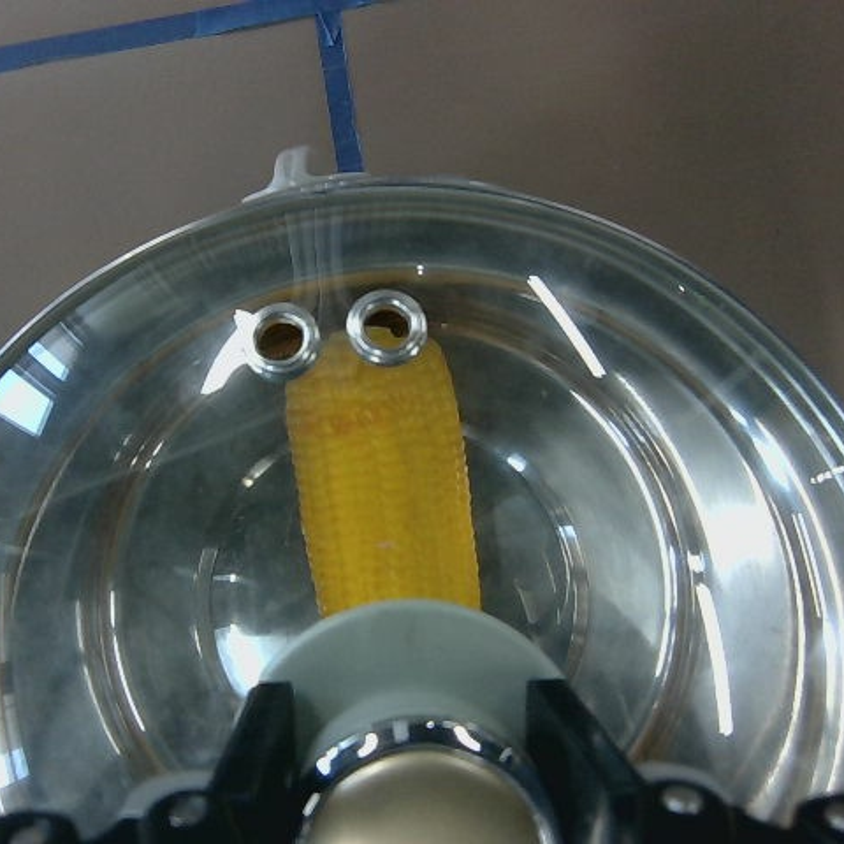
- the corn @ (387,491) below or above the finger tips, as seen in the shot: Above.
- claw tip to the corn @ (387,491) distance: 7.4 cm.
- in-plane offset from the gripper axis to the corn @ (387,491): Left by 0.1 cm, then up by 3.4 cm.
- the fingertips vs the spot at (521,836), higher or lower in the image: Higher.
